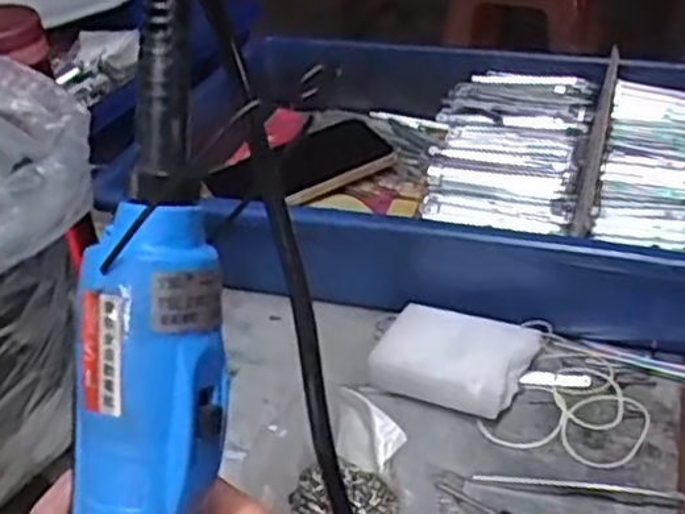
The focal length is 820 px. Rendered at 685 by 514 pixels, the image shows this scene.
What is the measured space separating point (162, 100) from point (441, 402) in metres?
0.29

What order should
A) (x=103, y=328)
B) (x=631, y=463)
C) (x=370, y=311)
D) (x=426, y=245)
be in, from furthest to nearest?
(x=370, y=311) → (x=426, y=245) → (x=631, y=463) → (x=103, y=328)

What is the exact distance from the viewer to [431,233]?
0.46 meters

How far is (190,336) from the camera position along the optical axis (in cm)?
20.3

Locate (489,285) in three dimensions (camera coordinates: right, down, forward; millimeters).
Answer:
(87, 17, 479)

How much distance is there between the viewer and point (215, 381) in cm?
21.4

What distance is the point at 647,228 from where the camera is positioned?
0.48 meters

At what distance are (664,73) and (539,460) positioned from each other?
0.32 m

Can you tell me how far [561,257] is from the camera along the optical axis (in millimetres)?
441

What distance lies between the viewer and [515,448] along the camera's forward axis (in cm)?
42.6

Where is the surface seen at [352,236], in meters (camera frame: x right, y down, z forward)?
(0.006, -0.012, 0.484)

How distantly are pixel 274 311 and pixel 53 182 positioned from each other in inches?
8.44

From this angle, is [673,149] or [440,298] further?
[673,149]

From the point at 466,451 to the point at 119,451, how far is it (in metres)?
0.26

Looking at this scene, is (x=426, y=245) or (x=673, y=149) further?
(x=673, y=149)

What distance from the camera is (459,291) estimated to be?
0.49m

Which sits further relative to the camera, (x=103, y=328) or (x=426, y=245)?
(x=426, y=245)

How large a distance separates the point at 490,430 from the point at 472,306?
0.294 ft

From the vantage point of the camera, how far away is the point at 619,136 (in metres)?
0.56

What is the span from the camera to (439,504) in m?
0.38

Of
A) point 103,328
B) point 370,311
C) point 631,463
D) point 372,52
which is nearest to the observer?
point 103,328

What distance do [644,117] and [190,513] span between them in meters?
0.49

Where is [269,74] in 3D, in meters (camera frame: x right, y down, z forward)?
(-0.064, -0.161, 0.725)
